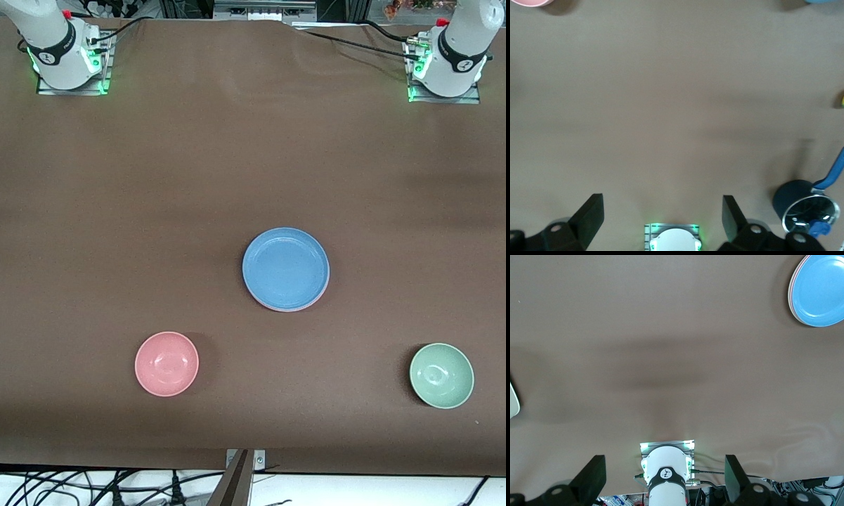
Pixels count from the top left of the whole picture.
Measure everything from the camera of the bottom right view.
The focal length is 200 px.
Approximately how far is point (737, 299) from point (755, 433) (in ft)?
1.55

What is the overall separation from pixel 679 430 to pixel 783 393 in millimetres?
369

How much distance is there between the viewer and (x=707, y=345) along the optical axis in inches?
22.81

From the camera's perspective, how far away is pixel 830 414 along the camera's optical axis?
726mm

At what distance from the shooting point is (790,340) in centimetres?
59.2

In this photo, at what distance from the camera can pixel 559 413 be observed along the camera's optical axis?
638 millimetres

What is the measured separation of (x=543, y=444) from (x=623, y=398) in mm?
334

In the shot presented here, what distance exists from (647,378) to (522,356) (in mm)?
348

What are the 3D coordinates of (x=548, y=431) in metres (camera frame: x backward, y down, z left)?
(-0.663, 0.161, 0.431)

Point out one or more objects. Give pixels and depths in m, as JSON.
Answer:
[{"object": "blue plate", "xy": [820, 289], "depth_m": 0.530}]

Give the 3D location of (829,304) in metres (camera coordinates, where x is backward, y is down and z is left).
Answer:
(-0.549, -0.214, -0.412)

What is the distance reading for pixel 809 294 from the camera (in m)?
0.53

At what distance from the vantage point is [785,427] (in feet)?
2.42

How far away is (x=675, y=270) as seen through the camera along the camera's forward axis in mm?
492

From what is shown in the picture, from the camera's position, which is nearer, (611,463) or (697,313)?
(697,313)

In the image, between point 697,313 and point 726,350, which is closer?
point 697,313

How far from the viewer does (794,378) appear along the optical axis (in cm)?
65.0

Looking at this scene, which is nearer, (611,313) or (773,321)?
(611,313)
